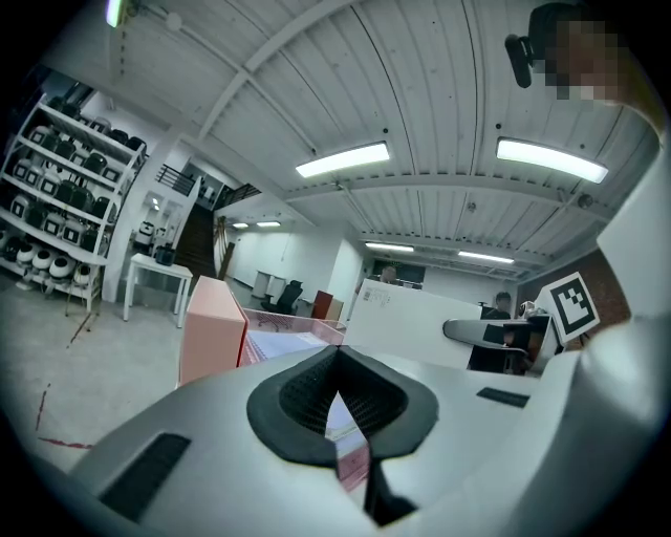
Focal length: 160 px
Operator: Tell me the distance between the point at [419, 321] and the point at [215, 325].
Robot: Around 0.25 m
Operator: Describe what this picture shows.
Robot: A wide-angle view from a robot or gripper shows a large white industrial room with long ceiling lights, a stocked shelf on the left, a pink box near the middle and people in the background.
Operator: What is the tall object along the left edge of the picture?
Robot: It is a white shelving unit filled with black and white items.
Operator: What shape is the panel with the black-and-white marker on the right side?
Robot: The marker panel is square.
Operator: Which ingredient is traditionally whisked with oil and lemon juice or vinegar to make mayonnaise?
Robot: Egg yolk
